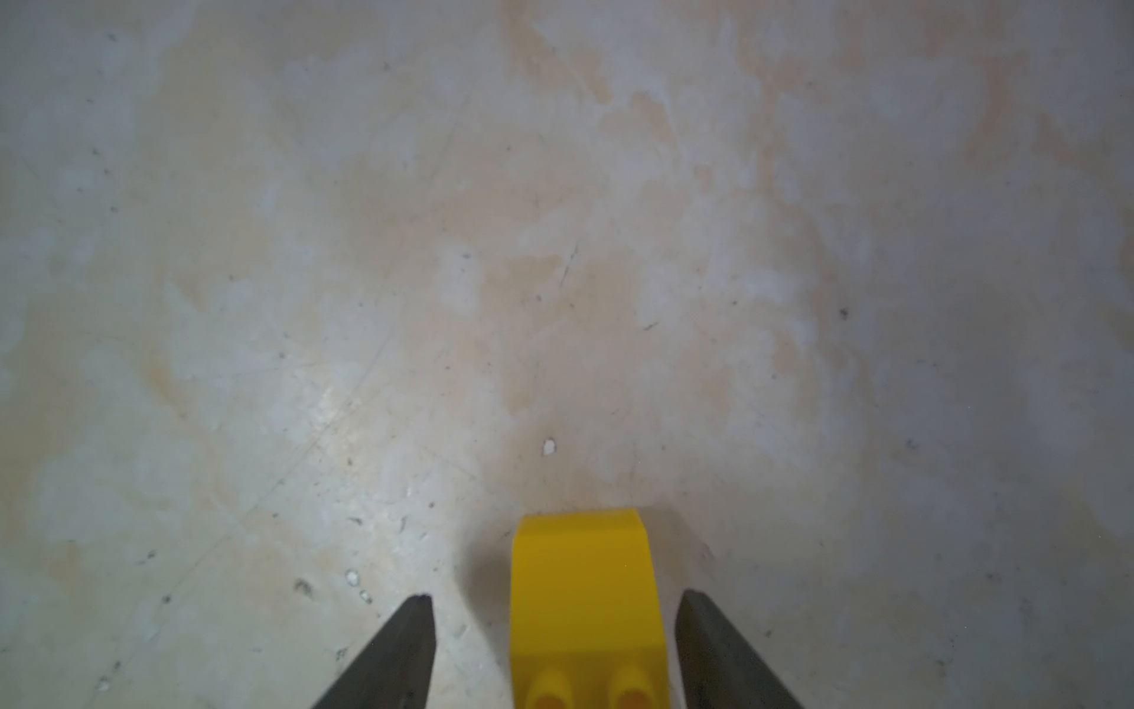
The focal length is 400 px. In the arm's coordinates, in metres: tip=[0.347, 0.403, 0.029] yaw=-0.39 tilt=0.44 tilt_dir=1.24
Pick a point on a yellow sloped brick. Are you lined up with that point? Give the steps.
Yellow sloped brick: at (586, 589)
Spot straight below the gripper: (561, 597)
Error right in the image ≈ 0.005 m
Error up in the image ≈ 0.008 m
Image right, in the arm's axes = (cos(yaw), sin(yaw)) = (cos(-0.39), sin(-0.39)) = (0.925, -0.380)
Image up, in the arm's axes = (-sin(yaw), cos(yaw)) = (0.380, 0.925)
Move = error right × image right + error up × image up = 0.005 × (0.925, -0.380) + 0.008 × (0.380, 0.925) = (0.008, 0.006) m
Target = tip + move = (0.347, 0.403) + (0.008, 0.006) = (0.355, 0.409) m
Length of the move = √(0.008² + 0.006²) = 0.010 m
Lined up (within 0.02 m)? 0.010 < 0.02, so yes
